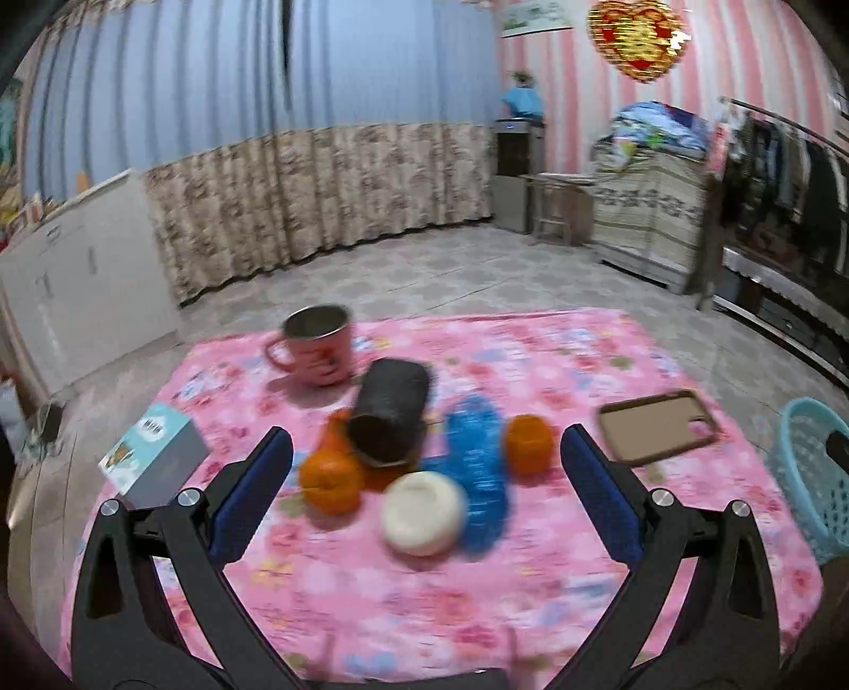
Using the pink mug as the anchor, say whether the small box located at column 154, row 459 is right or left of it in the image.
Left

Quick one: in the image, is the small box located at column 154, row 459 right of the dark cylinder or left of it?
Left

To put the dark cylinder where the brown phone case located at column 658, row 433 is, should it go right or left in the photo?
Right

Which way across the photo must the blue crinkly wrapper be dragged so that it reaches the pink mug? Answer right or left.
Left

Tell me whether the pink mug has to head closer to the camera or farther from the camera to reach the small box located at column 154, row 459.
Closer

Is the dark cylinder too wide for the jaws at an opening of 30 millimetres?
Yes

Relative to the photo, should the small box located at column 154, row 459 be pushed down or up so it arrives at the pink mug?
Up

